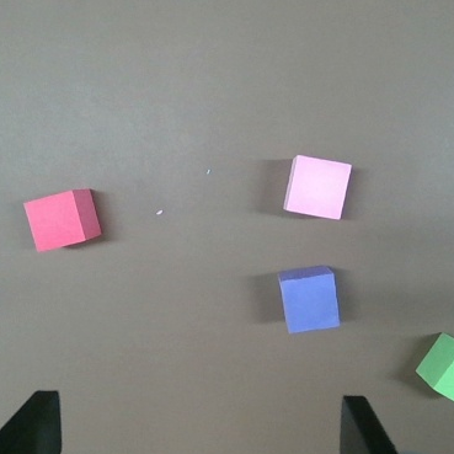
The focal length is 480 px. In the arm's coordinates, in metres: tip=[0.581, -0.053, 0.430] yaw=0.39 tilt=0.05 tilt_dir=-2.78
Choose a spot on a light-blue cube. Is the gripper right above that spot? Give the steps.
Light-blue cube: pixel (308, 288)
Where the gripper would land: (240, 258)
Offset right in the picture: about 0.078 m
Offset up in the picture: about -0.027 m
Picture right, in the arm's axes = (cos(yaw), sin(yaw)) = (cos(0.39), sin(0.39)) = (0.925, 0.380)
Picture up, in the arm's axes = (-sin(yaw), cos(yaw)) = (-0.380, 0.925)
Move = offset right * picture right + offset up * picture up = 0.078 * (0.925, 0.380) + (-0.027) * (-0.380, 0.925) = (0.082, 0.005) m
Target = tip + move = (0.581, -0.053) + (0.082, 0.005) = (0.663, -0.048) m
Distance to move = sqrt(0.082^2 + 0.005^2) = 0.082 m
Lined up (within 0.02 m)? 0.082 >= 0.02, so no
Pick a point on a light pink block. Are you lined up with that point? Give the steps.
Light pink block: pixel (319, 181)
Where the gripper would land: (240, 258)
Offset right in the picture: about 0.090 m
Offset up in the picture: about 0.093 m
Picture right, in the arm's axes = (cos(yaw), sin(yaw)) = (cos(0.39), sin(0.39)) = (0.925, 0.380)
Picture up, in the arm's axes = (-sin(yaw), cos(yaw)) = (-0.380, 0.925)
Move = offset right * picture right + offset up * picture up = 0.090 * (0.925, 0.380) + 0.093 * (-0.380, 0.925) = (0.048, 0.120) m
Target = tip + move = (0.581, -0.053) + (0.048, 0.120) = (0.629, 0.067) m
Distance to move = sqrt(0.048^2 + 0.120^2) = 0.129 m
Lined up (within 0.02 m)? 0.129 >= 0.02, so no
